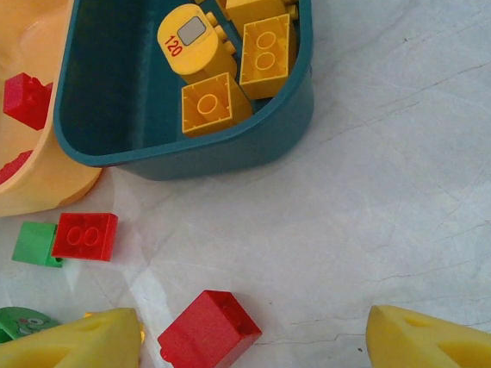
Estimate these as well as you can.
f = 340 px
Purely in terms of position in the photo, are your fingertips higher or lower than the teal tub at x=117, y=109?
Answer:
lower
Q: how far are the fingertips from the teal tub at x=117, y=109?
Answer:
approximately 21.3 centimetres
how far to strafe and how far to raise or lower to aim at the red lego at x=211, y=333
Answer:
1.9 centimetres to the left, 6.3 centimetres down
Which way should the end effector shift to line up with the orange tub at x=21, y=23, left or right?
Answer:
left
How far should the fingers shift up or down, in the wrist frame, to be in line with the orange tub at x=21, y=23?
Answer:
8.0 centimetres up
